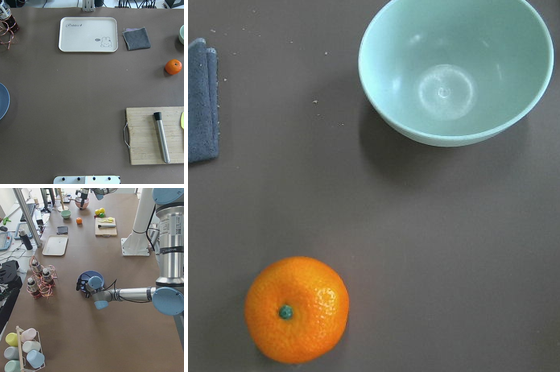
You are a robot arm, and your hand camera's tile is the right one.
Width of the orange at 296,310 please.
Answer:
roughly 0.071 meters
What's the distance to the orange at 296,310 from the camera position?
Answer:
roughly 0.238 meters
